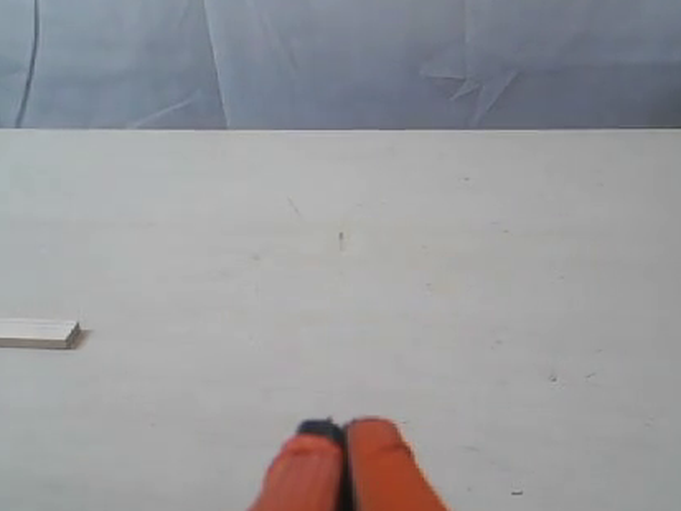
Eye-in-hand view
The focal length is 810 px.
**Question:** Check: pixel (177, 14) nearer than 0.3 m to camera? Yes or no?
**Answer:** no

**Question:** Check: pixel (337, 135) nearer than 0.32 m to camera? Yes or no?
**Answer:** no

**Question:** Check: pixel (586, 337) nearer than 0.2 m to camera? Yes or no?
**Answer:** no

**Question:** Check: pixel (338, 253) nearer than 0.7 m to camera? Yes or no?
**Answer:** yes

